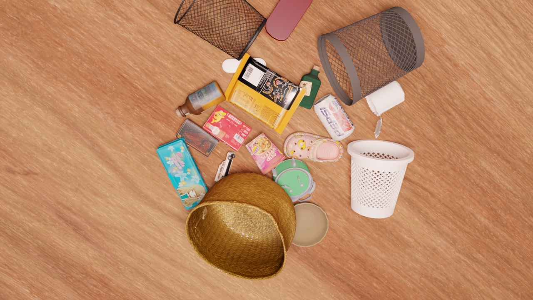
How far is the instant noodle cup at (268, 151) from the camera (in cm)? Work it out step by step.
Opposite edges: (254, 138), (275, 166)
Physical span ≈ 11.2 cm
Span in pixels = sqrt((275 - 254)^2 + (166 - 138)^2) = 35 px
Focal length ≈ 380 px
Distance from the camera = focal length * physical span / span in pixels = 380 * 11.2 / 35 = 121.6 cm
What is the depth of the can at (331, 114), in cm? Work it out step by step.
Opposite edges: (321, 98), (346, 137)
Physical span ≈ 14.6 cm
Span in pixels = sqrt((346 - 321)^2 + (137 - 98)^2) = 46 px
Distance from the camera = focal length * physical span / span in pixels = 380 * 14.6 / 46 = 120.6 cm
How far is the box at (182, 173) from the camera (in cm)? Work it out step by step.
Opposite edges: (169, 142), (198, 203)
Physical span ≈ 21.6 cm
Span in pixels = sqrt((198 - 169)^2 + (203 - 142)^2) = 68 px
Distance from the camera = focal length * physical span / span in pixels = 380 * 21.6 / 68 = 120.7 cm
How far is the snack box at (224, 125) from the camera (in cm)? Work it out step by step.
Opposite edges: (210, 116), (244, 140)
Physical span ≈ 13.4 cm
Span in pixels = sqrt((244 - 210)^2 + (140 - 116)^2) = 42 px
Distance from the camera = focal length * physical span / span in pixels = 380 * 13.4 / 42 = 121.2 cm
